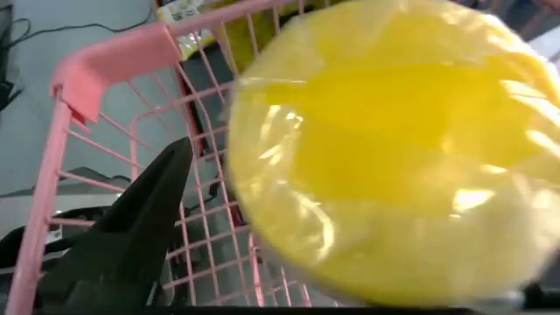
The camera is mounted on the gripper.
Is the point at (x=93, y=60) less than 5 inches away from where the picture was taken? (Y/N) N
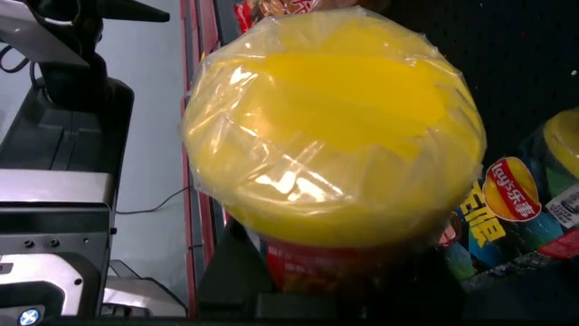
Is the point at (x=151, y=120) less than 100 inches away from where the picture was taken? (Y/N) Y
